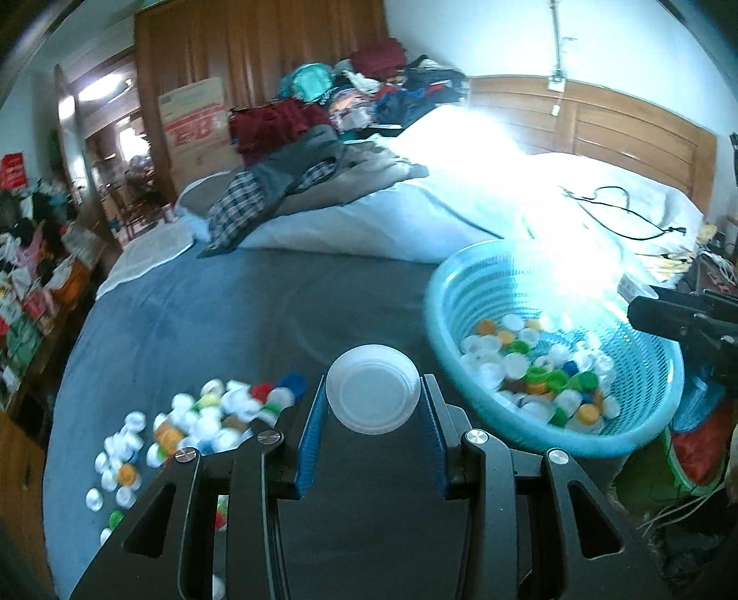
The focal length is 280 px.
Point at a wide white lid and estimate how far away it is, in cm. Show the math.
Pixel: (372, 389)
Edges: (325, 389), (420, 389)
Apparent size = 420 - 325 = 95 px
Real size ≈ 3.9 cm
Depth = focal length · real size / apparent size = 280 · 3.9 / 95 = 11.5 cm
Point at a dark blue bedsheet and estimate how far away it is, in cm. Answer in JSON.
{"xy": [230, 314], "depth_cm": 48.5}
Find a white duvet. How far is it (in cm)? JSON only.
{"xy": [461, 212], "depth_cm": 58.8}
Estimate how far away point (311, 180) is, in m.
0.816
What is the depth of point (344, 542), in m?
0.192
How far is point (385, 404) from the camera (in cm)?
10.9
